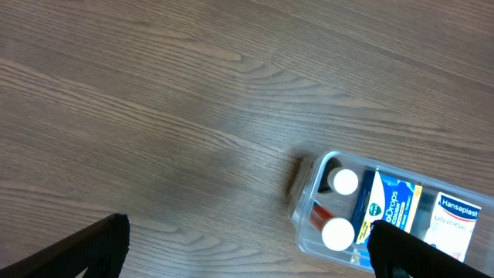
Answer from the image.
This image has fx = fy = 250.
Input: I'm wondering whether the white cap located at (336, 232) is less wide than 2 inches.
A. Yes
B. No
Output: A
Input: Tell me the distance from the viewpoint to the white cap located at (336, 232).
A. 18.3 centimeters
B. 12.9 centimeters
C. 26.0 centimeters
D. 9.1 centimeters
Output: C
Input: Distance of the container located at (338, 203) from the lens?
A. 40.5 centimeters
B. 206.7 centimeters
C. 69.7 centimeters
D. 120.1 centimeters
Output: A
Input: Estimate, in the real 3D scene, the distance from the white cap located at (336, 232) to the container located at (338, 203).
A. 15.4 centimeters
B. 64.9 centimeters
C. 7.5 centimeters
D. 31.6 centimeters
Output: A
